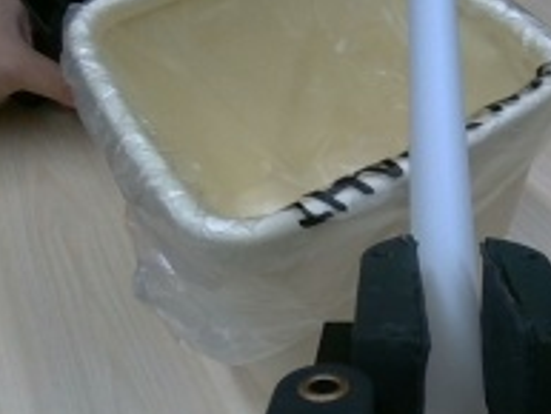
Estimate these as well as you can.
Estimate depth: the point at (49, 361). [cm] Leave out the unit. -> 34.1
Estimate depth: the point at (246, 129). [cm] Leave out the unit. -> 35.9
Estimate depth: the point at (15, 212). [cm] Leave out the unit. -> 41.4
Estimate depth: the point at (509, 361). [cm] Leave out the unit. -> 7.7
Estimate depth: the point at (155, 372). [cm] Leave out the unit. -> 32.8
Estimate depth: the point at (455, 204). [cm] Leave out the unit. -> 11.5
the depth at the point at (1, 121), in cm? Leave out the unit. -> 47.2
